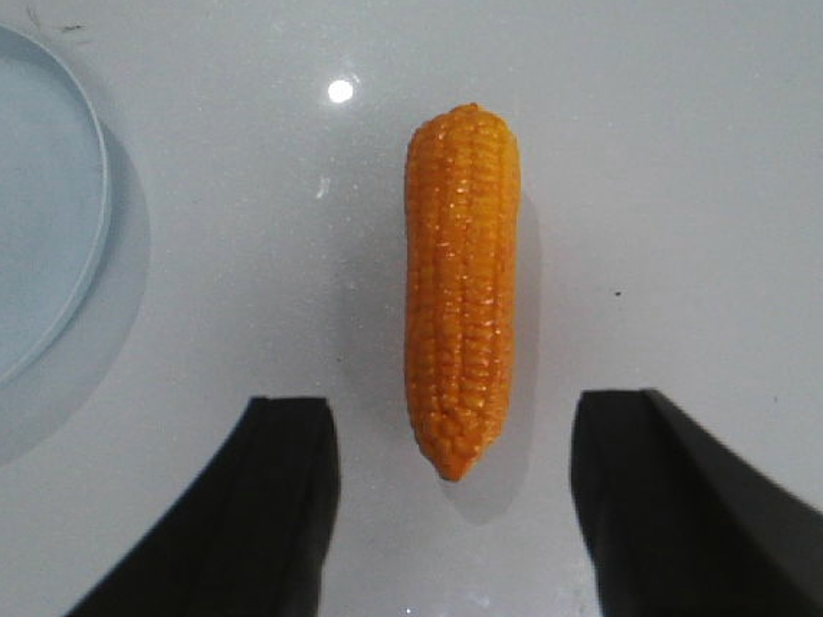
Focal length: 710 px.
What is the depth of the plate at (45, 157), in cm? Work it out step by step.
Actual size ≈ 13.2 cm
Edges: (46, 51), (46, 347)
Size in pixels = 347 - 51 = 296 px
Depth = focal length * actual size / size in pixels = 710 * 13.2 / 296 = 31.7 cm
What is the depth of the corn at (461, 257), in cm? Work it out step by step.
Actual size ≈ 13.4 cm
Edges: (460, 478), (463, 107)
Size in pixels = sqrt((463 - 460)^2 + (478 - 107)^2) = 371 px
Depth = focal length * actual size / size in pixels = 710 * 13.4 / 371 = 25.6 cm
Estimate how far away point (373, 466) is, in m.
0.272
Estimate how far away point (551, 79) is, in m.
0.310
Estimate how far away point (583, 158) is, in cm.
29.9
